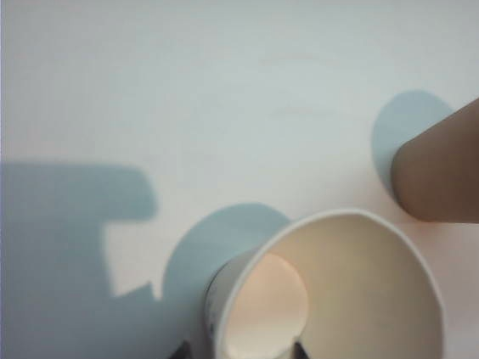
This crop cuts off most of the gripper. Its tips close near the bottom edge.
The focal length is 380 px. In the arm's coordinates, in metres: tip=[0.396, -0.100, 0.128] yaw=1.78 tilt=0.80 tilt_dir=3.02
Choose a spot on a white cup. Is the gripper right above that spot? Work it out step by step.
White cup: pixel (338, 284)
Spot straight below the gripper: (195, 327)
Gap right in the image ≈ 0.057 m
Gap up in the image ≈ 0.021 m
Image right, in the arm's axes = (cos(yaw), sin(yaw)) = (cos(1.78), sin(1.78)) = (-0.208, 0.978)
Image up, in the arm's axes = (-sin(yaw), cos(yaw)) = (-0.978, -0.208)
Move = gap right * image right + gap up * image up = 0.057 * (-0.208, 0.978) + 0.021 * (-0.978, -0.208) = (-0.032, 0.051) m
New position = tip + move = (0.396, -0.100) + (-0.032, 0.051) = (0.364, -0.049) m
Length of the move = sqrt((-0.032)^2 + 0.051^2) = 0.060 m
Lined up (within 0.02 m)? 0.060 >= 0.02, so no
